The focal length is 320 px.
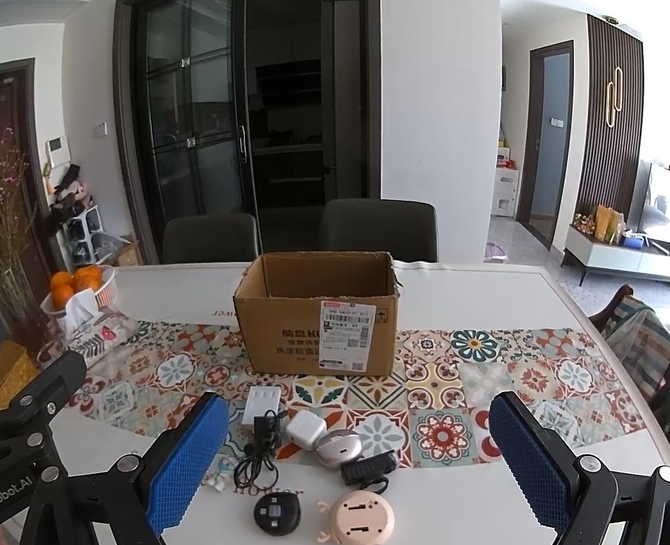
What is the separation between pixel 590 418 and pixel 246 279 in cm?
61.5

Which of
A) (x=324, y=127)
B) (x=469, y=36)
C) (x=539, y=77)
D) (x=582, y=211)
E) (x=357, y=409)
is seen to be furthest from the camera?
(x=539, y=77)

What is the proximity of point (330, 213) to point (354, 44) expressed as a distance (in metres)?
1.151

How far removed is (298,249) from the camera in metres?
2.821

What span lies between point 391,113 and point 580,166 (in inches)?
74.84

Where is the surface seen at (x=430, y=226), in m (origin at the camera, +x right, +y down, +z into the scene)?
(0.302, -0.151, 1.000)

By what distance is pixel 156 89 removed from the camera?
1.545 meters

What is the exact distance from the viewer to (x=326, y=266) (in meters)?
0.584

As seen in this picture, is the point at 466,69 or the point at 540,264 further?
the point at 540,264

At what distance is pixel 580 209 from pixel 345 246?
242.9cm

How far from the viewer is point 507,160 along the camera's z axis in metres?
3.483

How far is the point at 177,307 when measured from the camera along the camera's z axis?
2.406ft

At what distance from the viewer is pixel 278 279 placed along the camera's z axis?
23.66 inches

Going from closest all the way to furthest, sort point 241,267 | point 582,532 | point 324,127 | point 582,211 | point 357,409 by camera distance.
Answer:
point 582,532 → point 357,409 → point 241,267 → point 324,127 → point 582,211

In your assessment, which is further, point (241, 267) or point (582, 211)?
point (582, 211)

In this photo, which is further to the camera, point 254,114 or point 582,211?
point 254,114

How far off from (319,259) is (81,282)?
0.646 m

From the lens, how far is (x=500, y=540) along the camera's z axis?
0.239m

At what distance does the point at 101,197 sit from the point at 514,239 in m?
3.695

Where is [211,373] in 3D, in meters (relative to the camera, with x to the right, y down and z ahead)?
(-0.225, 0.176, 0.530)

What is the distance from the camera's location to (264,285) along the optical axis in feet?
1.982

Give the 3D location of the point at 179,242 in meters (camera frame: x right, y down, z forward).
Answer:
(-0.533, -0.112, 1.017)

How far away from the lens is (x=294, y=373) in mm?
516
